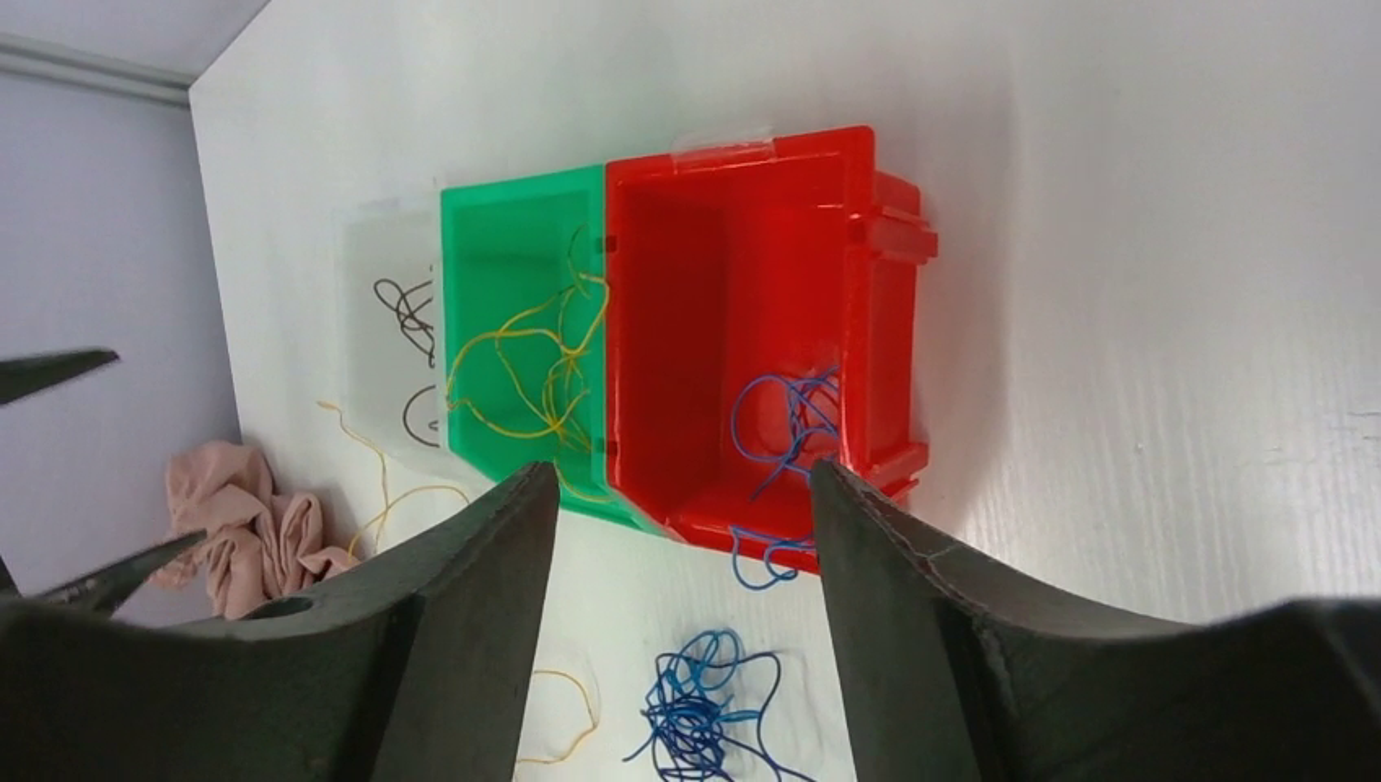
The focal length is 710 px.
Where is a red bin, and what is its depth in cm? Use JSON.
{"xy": [769, 243], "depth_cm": 33.7}
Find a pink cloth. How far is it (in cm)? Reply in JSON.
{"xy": [261, 553], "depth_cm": 64.6}
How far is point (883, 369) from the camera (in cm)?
27.3
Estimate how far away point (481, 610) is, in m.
0.096
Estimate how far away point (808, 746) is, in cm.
35.6
